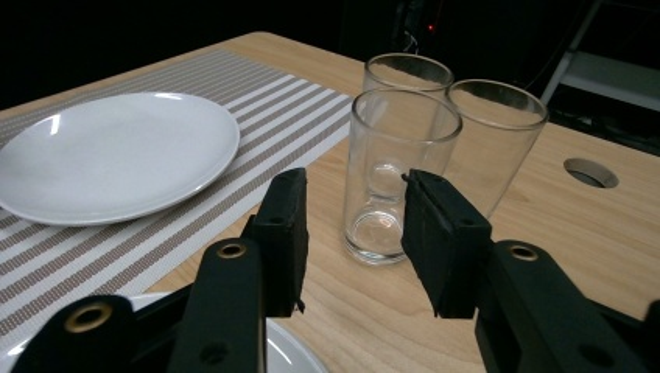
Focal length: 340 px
Q1. Estimate depth: the spot at pixel (643,168). In millimetres, please.
A1. approx. 354 millimetres

Q2. Tell me: the spot at pixel (260,156) or the spot at pixel (498,66), which is nearer the camera?
A2. the spot at pixel (260,156)

Q3. Tell me the distance from the viewpoint to the spot at pixel (506,271). In millimetres, please.
A3. approx. 63 millimetres

Q4. For this image, determine the depth of the spot at pixel (21,305). In millimetres, please.
A4. approx. 207 millimetres

Q5. Tell me which of the spot at pixel (318,168) and the spot at pixel (140,56) is more distant from the lens.
A5. the spot at pixel (140,56)

Q6. how far is it the spot at pixel (140,56) to the spot at pixel (498,66)
In millimetres, please.
A6. approx. 1429 millimetres

Q7. dist the spot at pixel (318,168) to the spot at pixel (21,305) in millimetres?
A7. approx. 233 millimetres

